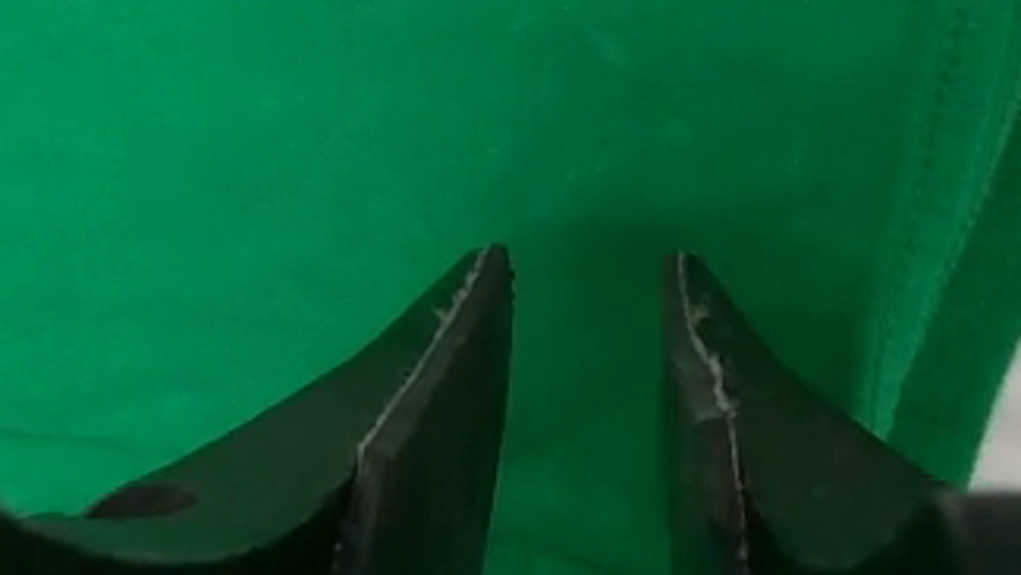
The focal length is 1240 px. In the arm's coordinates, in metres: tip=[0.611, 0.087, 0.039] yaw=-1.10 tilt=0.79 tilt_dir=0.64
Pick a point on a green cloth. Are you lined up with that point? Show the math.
Green cloth: pixel (70, 95)
Going straight down, the gripper lands at: (604, 259)
Offset right in the image ~ -0.075 m
Offset up in the image ~ 0.020 m
Image right, in the arm's axes = (cos(yaw), sin(yaw)) = (cos(-1.10), sin(-1.10)) = (0.454, -0.891)
Image up, in the arm's axes = (-sin(yaw), cos(yaw)) = (0.891, 0.454)
Move = offset right * image right + offset up * image up = -0.075 * (0.454, -0.891) + 0.020 * (0.891, 0.454) = (-0.016, 0.076) m
Target = tip + move = (0.611, 0.087) + (-0.016, 0.076) = (0.595, 0.163) m
Length of the move = sqrt((-0.016)**2 + 0.076**2) = 0.078 m
Lined up (within 0.02 m)? 0.078 >= 0.02, so no
